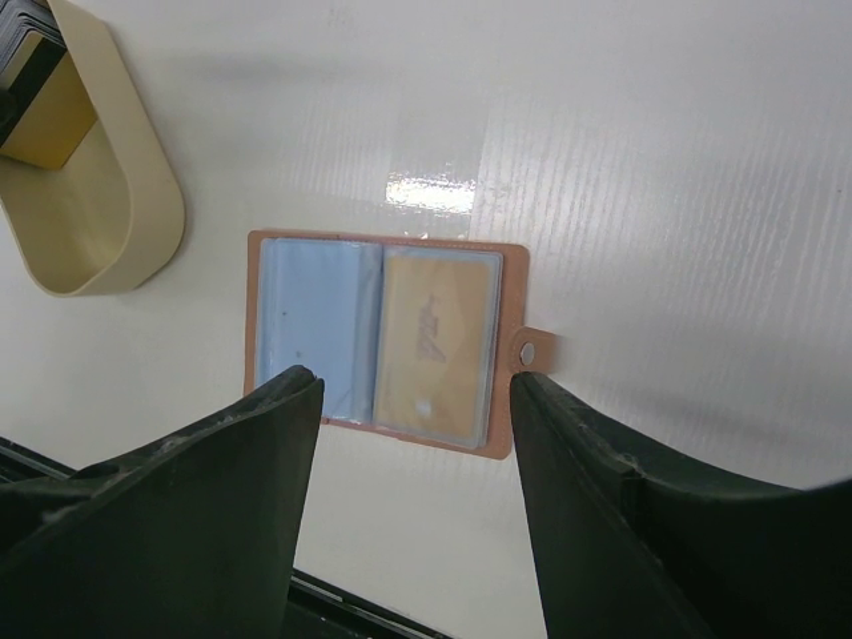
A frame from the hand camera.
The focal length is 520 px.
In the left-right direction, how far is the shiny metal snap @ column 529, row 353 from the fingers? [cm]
Close to 4.9 centimetres right.
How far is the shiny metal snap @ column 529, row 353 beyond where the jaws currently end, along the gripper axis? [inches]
Approximately 2.5 inches.
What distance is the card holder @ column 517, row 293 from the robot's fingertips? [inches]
Roughly 4.4 inches.
